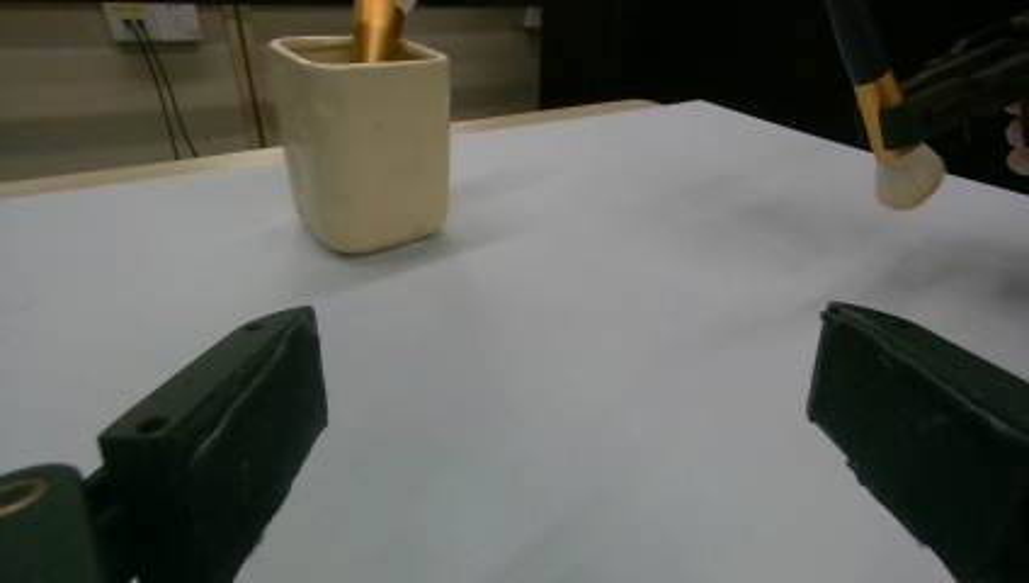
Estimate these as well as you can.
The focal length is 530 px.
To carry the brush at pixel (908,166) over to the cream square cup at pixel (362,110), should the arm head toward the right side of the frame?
no
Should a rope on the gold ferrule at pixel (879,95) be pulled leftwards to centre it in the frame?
yes
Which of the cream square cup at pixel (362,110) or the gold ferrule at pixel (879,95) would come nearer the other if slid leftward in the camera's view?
the gold ferrule
